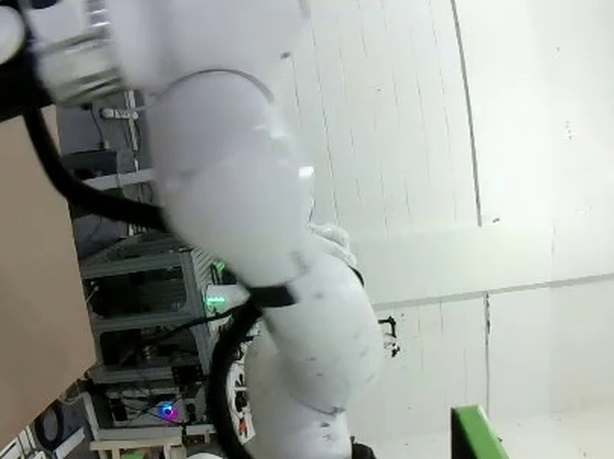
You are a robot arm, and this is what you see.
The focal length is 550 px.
**Question:** In this picture, how far from the camera is the spot at (567, 385) (feet)?
**Answer:** 12.6 ft.

**Question:** Estimate, in the real 3D scene, the distance from the spot at (496, 368) to the spot at (341, 70). (Unit: feet)
**Answer:** 8.1 ft.

**Question:** Under 7 ft from the camera, the spot at (454, 78)? Reply YES or NO.
**Answer:** NO.

**Question:** the depth at the spot at (431, 274) (feet)?
**Answer:** 12.8 ft.

